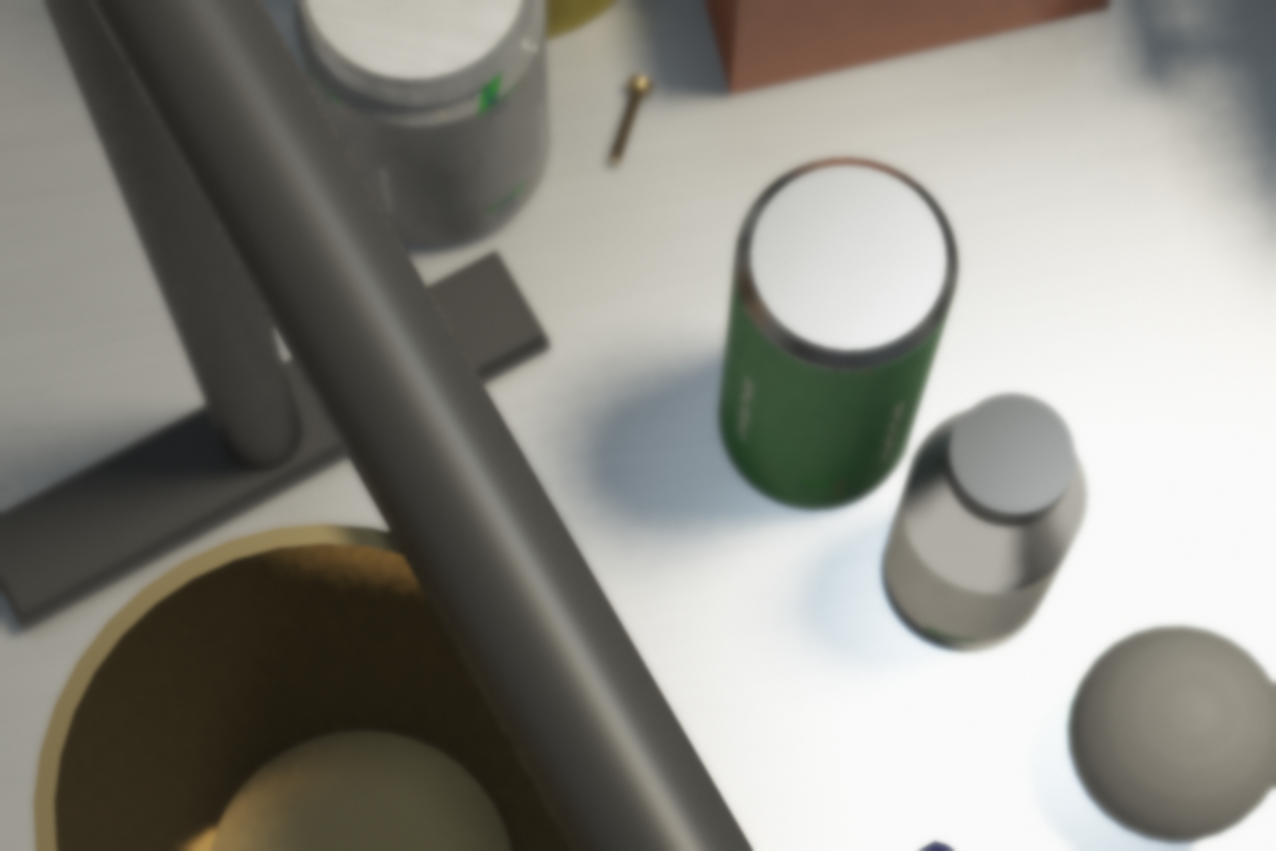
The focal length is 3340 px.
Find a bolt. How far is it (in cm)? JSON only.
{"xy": [629, 117], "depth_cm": 92.4}
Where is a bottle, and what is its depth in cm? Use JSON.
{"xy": [984, 523], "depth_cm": 79.3}
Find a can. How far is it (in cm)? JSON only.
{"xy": [833, 330], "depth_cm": 77.1}
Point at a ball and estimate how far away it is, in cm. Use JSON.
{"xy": [1174, 732], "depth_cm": 82.4}
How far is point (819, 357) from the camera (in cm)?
77.2
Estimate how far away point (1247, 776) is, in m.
0.829
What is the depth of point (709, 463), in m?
0.901
